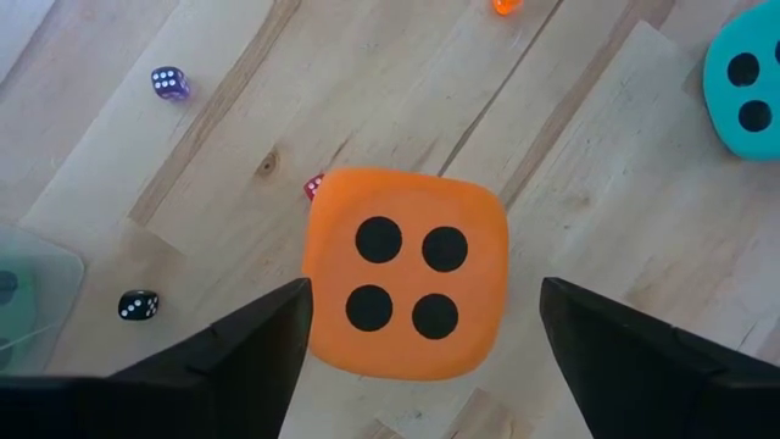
Q1. To increase the gap between the orange die at <407, 260> and the teal die at <744, 55> by moving only the orange die at <407, 260>, do I sweep it left or right in the image?
A1. left

Q2. If a wipe transition reveals the image starting from the right edge, is the gripper revealed after or before the teal die at <744, 55>?
A2. after

Q3. A point further along the ray from the tiny purple die at <168, 81> past the orange die at <407, 260> lies on which side of the orange die at <407, 260>, left or right?
A3. right

Q4. Moving the tiny purple die at <168, 81> the greatest distance sideways to touch a side border, which border, left or right, would it touch?
A4. right

